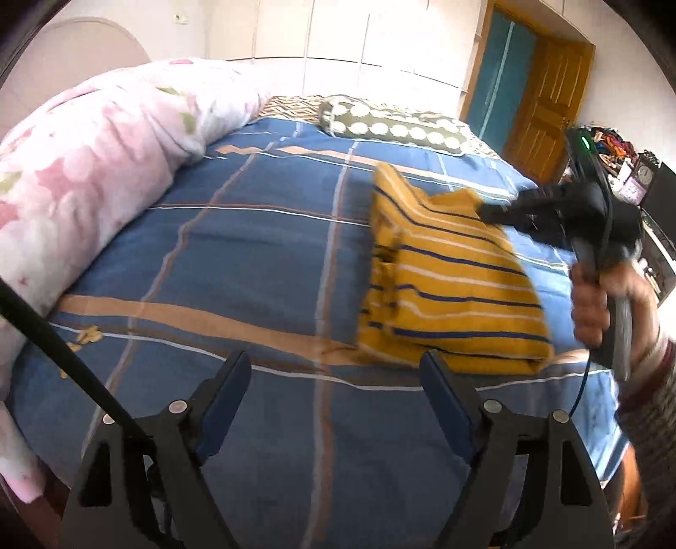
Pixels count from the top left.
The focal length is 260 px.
sensor-to-spot at pixel (347, 445) distance (m): 0.158
the spot at pixel (423, 71)/the spot at pixel (285, 243) farther from lens: spot at pixel (423, 71)
straight-line distance the spot at pixel (423, 71) to the spot at pixel (166, 403) (m): 2.341
lens-to-spot at pixel (381, 71) distance (m): 1.486
farther item, the spot at pixel (262, 291) vs the spot at pixel (166, 403): spot at pixel (262, 291)
range to the spot at pixel (139, 241) (m): 0.265
real distance the spot at pixel (285, 243) to the spot at pixel (139, 241) (m): 0.199
